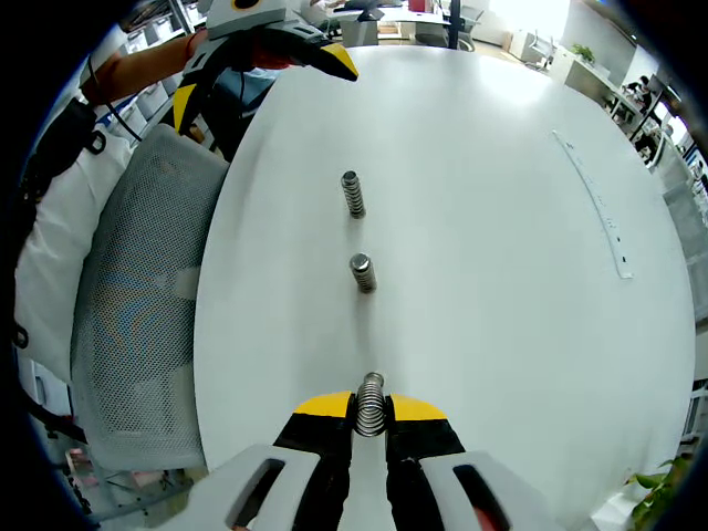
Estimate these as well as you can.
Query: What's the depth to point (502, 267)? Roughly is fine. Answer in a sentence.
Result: I'd say 20 cm.
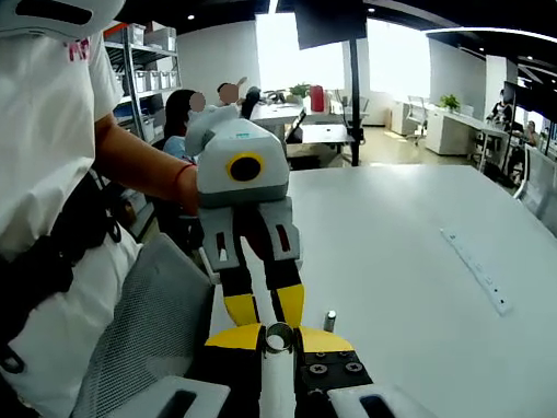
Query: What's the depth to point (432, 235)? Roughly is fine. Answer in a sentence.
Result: I'd say 51 cm.
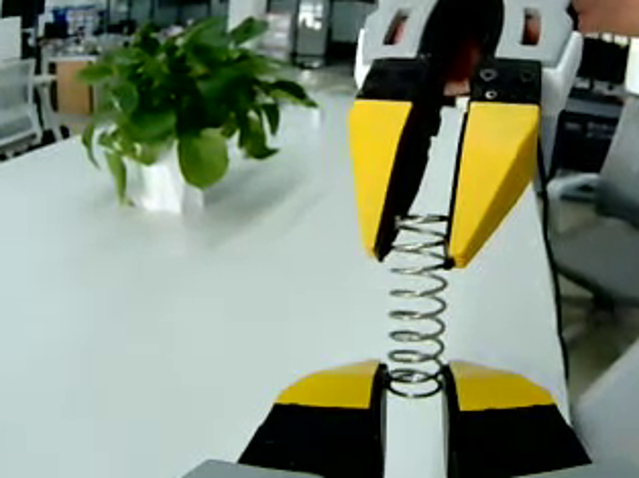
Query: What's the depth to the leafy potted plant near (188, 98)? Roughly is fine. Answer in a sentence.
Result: I'd say 54 cm.
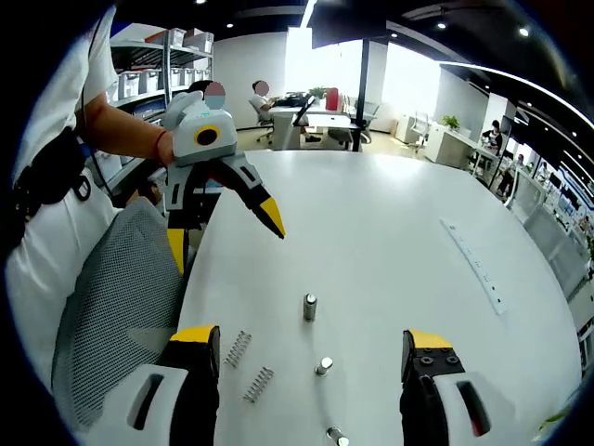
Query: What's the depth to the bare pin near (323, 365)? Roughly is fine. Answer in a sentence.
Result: I'd say 16 cm.
